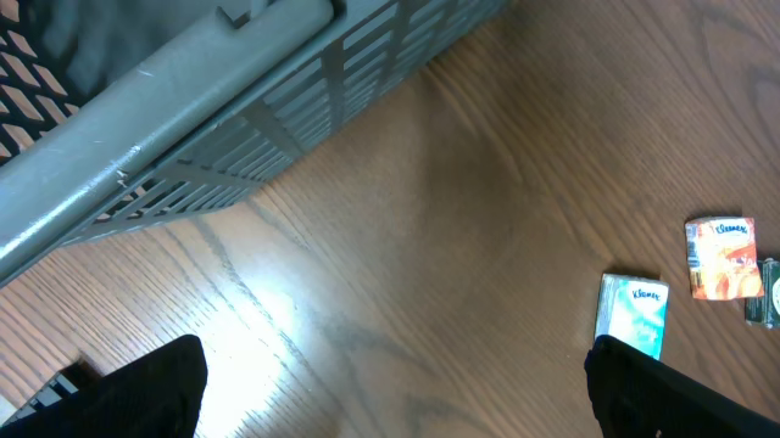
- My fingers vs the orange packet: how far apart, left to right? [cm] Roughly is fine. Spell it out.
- Thirty centimetres to the right
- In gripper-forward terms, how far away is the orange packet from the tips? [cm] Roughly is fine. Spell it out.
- Twenty-four centimetres
